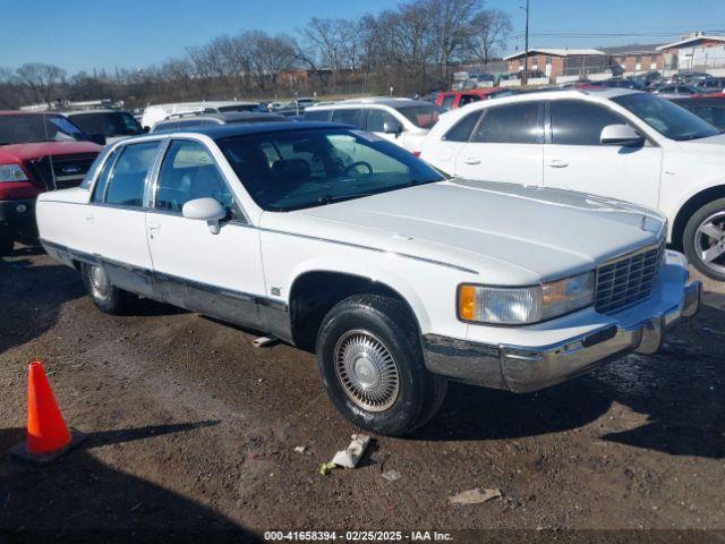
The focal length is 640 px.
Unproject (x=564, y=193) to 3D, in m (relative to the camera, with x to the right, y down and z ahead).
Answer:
(1.39, -0.54, 4.41)

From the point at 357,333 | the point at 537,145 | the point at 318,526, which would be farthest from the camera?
the point at 537,145

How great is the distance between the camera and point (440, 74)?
6075 cm

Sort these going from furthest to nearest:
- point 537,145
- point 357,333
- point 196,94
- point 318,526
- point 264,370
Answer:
point 196,94
point 537,145
point 264,370
point 357,333
point 318,526

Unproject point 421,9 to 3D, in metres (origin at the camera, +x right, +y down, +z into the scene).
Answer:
(5.98, -26.37, 64.44)

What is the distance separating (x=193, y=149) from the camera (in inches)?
177

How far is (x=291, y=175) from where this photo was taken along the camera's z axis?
4.26 m

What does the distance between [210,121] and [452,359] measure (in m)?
10.1

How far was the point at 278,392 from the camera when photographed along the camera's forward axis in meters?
4.25

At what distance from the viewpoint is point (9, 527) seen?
3002 millimetres

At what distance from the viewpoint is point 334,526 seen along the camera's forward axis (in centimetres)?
288

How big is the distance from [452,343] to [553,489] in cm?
85

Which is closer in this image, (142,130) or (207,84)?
(142,130)

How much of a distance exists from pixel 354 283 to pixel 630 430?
1.73 m

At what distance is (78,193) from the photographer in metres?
5.79

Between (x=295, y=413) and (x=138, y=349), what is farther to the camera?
(x=138, y=349)

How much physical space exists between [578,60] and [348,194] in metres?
72.0

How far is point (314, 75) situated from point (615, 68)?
32.8 meters

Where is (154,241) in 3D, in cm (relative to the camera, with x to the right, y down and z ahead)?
(-154, -22, 473)

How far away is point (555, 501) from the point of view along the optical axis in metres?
2.96

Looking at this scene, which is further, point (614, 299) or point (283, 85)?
point (283, 85)

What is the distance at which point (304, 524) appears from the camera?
2.91 metres

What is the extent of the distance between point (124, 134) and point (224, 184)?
43.2ft
